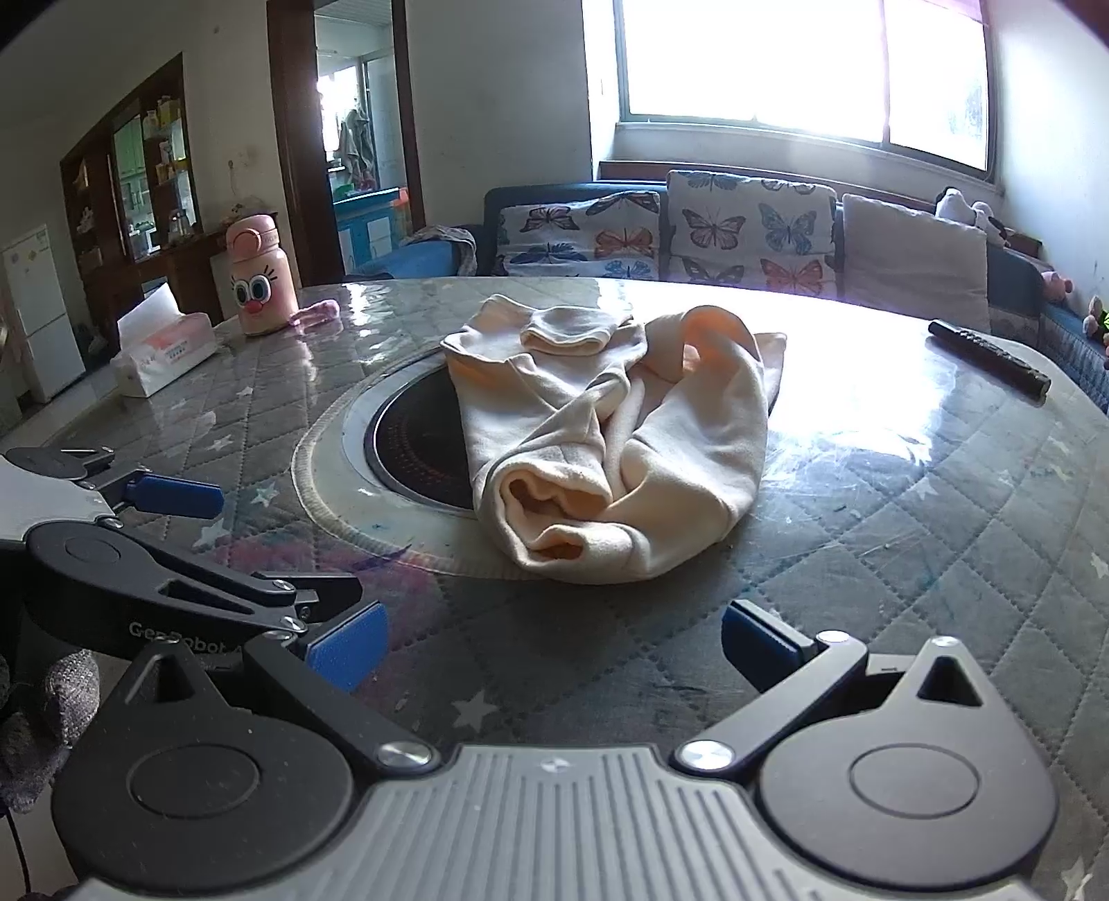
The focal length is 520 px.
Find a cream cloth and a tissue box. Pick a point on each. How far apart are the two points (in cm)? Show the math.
Cream cloth: at (617, 439), depth: about 27.1 cm
Tissue box: at (163, 342), depth: about 44.6 cm
Gap in the image plane: about 49.7 cm
Depth gap = 44.6 - 27.1 = 17.5 cm
Straight-line distance = sqrt(gap in the image plane^2 + depth gap^2) = sqrt(49.7^2 + 17.5^2) = 52.7 cm
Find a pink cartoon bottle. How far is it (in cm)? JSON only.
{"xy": [260, 264], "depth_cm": 50.9}
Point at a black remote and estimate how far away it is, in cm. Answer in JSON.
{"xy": [964, 342], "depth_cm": 41.9}
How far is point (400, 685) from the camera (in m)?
0.175
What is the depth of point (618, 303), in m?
0.528
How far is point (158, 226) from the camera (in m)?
2.419
